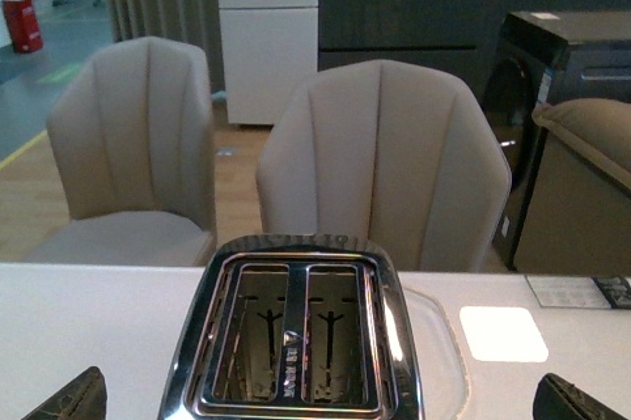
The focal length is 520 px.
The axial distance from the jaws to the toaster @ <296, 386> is 0.159 m.
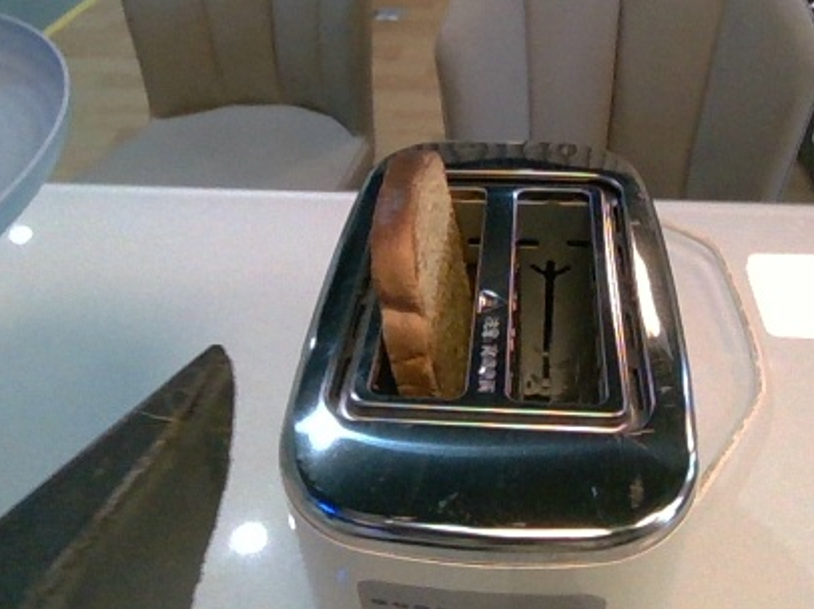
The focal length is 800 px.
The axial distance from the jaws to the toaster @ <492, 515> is 0.099 m.
